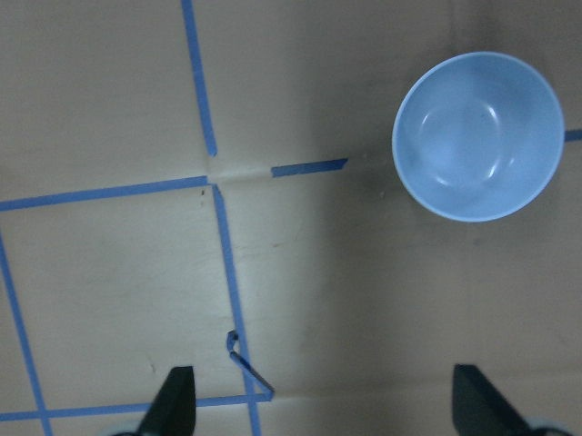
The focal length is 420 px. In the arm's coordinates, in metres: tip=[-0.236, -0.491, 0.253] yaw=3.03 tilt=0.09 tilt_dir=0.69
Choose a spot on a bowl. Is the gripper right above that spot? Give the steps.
Bowl: pixel (477, 133)
Going straight down, the gripper lands at: (323, 232)
Gap right in the picture ≈ 0.141 m
Gap up in the picture ≈ 0.095 m
Picture right, in the arm's axes = (cos(yaw), sin(yaw)) = (cos(3.03), sin(3.03)) = (-0.994, 0.111)
Picture up, in the arm's axes = (-sin(yaw), cos(yaw)) = (-0.111, -0.994)
Move = gap right × picture right + gap up × picture up = 0.141 × (-0.994, 0.111) + 0.095 × (-0.111, -0.994) = (-0.151, -0.079) m
Goal = tip + move = (-0.236, -0.491) + (-0.151, -0.079) = (-0.387, -0.570) m
Distance to move = √((-0.151)² + (-0.079)²) = 0.170 m
Lined up (within 0.02 m)? 0.170 ≥ 0.02, so no
